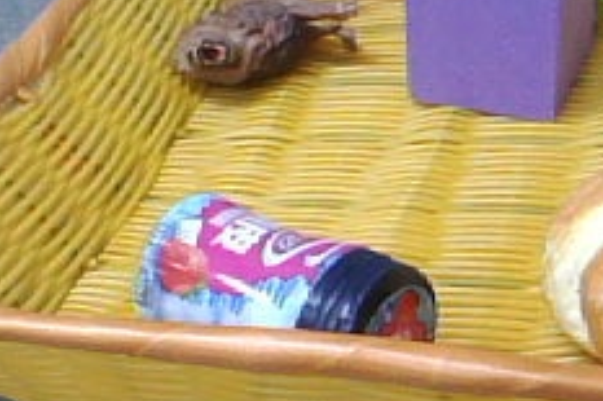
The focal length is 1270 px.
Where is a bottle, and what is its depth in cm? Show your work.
Location: (223, 267)
Edges: (145, 252), (426, 277)
Span in pixels = √((426 − 145)² + (277 − 252)²) = 282 px
Real span ≈ 8.2 cm
Depth = focal length × real span ÷ span in pixels = 1270 × 8.2 ÷ 282 = 36.9 cm
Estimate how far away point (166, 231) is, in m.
0.37
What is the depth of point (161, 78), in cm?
52.5
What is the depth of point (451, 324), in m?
0.40
